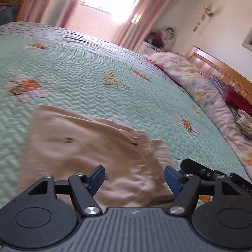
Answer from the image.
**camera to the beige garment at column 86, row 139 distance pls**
240mm

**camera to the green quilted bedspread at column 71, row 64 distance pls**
498mm

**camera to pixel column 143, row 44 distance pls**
2199mm

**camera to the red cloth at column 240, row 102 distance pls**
760mm

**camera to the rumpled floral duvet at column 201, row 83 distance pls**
1010mm

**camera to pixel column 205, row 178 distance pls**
156mm

